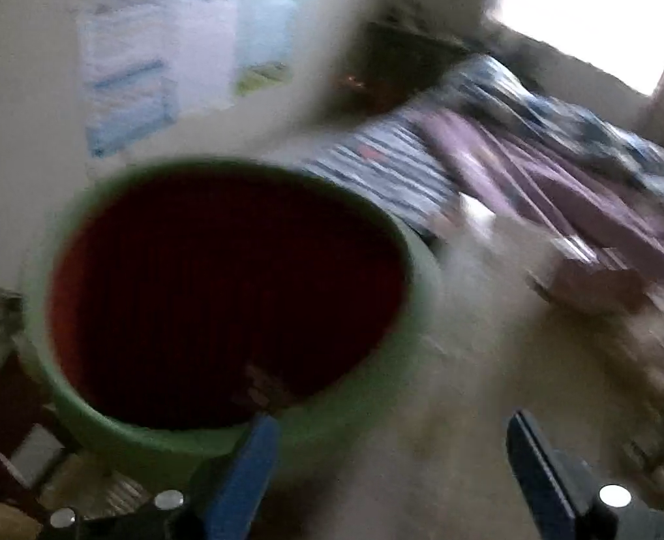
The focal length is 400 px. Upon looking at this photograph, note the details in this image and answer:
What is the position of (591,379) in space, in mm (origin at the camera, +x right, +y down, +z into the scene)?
(193, 79, 246)

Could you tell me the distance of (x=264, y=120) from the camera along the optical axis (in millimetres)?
2049

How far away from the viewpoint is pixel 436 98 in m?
1.70

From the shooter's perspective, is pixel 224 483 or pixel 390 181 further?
pixel 390 181

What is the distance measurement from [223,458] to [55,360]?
0.423 feet

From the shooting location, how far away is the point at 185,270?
31.3cm

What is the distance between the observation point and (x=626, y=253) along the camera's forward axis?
92.5 cm

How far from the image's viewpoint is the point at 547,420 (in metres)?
0.22

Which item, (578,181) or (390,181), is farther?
(578,181)

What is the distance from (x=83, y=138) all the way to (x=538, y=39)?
8.695 ft

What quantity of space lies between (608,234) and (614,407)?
38.47 inches

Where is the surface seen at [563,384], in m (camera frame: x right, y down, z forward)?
(0.162, 0.079, 0.240)

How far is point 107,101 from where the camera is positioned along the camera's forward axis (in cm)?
117.7

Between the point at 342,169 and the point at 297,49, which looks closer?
the point at 342,169

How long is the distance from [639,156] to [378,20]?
1967mm

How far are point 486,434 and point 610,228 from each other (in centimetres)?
107.7

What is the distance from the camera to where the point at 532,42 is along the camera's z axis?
2.15m

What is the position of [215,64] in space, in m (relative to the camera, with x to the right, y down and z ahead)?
(-0.535, -0.897, 1.545)

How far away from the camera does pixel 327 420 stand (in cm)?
14.6

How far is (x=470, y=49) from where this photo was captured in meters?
2.24

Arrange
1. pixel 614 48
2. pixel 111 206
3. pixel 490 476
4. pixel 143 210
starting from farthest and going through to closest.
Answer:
1. pixel 614 48
2. pixel 143 210
3. pixel 111 206
4. pixel 490 476

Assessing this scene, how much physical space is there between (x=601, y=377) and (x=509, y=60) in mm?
2723

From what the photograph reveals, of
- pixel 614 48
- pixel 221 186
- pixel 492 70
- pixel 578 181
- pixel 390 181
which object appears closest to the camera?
pixel 221 186
